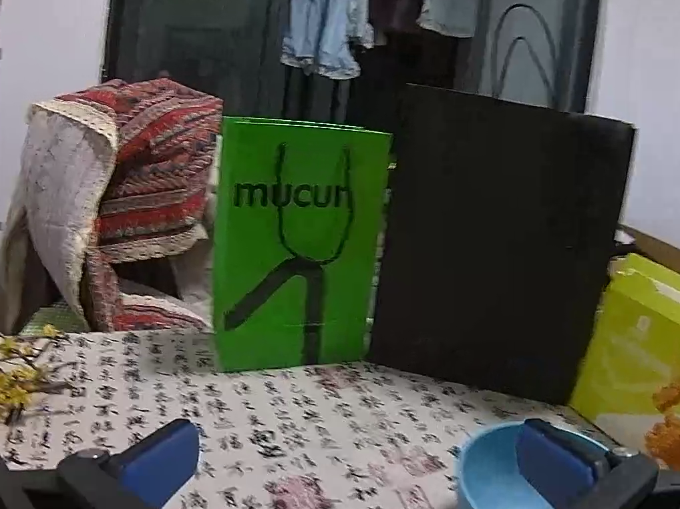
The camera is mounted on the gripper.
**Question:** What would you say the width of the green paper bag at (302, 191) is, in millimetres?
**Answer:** 183

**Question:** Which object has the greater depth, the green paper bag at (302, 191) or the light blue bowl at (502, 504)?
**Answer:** green paper bag

